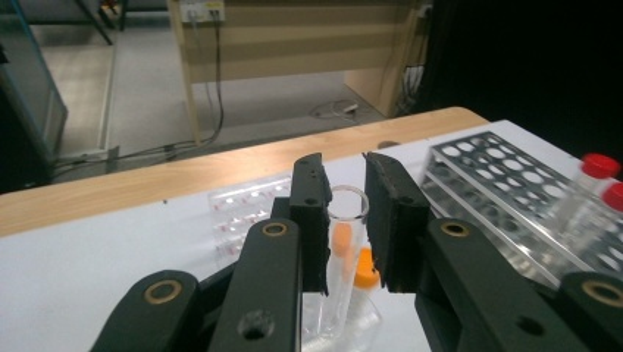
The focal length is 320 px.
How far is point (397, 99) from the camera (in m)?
1.885
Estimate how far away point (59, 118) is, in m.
1.537
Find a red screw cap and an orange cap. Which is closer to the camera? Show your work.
Red screw cap: at (600, 166), depth ~ 24.4 cm
Orange cap: at (366, 275), depth ~ 17.0 cm
Comparison: 17.0 < 24.4
Closer: orange cap
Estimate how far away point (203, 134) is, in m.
1.717
